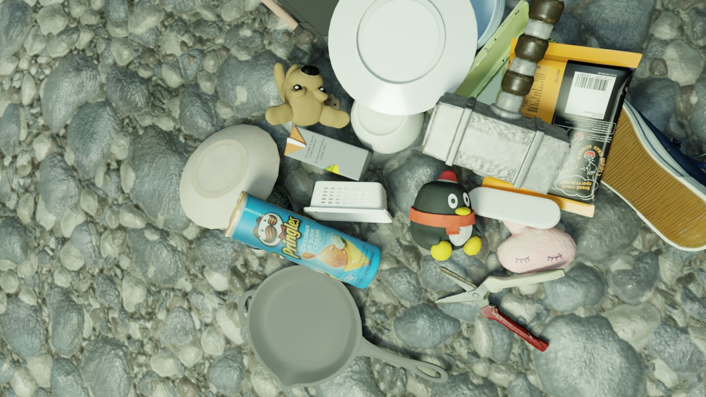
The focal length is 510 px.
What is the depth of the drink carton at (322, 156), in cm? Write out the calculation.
Edges: (287, 139), (367, 167)
True span: about 13.4 cm
Apparent span = sqrt((367 - 287)^2 + (167 - 139)^2) = 85 px
Depth = focal length * true span / apparent span = 510 * 13.4 / 85 = 80.4 cm
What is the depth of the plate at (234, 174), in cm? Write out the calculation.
Edges: (226, 127), (226, 228)
True span: about 16.4 cm
Apparent span = 228 - 127 = 101 px
Depth = focal length * true span / apparent span = 510 * 16.4 / 101 = 82.8 cm
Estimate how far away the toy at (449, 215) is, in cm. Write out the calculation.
Edges: (447, 170), (469, 255)
True span: about 12.9 cm
Apparent span = sqrt((469 - 447)^2 + (255 - 170)^2) = 88 px
Depth = focal length * true span / apparent span = 510 * 12.9 / 88 = 74.8 cm
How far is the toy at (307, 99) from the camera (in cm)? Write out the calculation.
Edges: (265, 115), (349, 116)
True span: about 13.0 cm
Apparent span = sqrt((349 - 265)^2 + (116 - 115)^2) = 84 px
Depth = focal length * true span / apparent span = 510 * 13.0 / 84 = 78.9 cm
